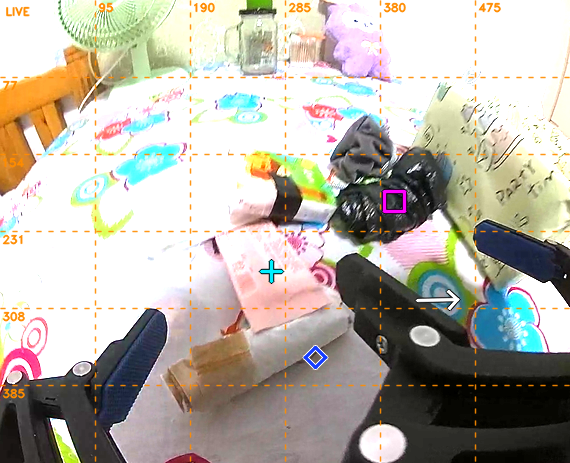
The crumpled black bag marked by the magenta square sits 0.18 m from the camera.
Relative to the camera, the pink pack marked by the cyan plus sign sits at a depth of 0.14 m.
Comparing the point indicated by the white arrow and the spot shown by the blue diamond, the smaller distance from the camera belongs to the spot shown by the blue diamond.
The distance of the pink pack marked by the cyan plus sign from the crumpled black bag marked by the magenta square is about 0.10 m.
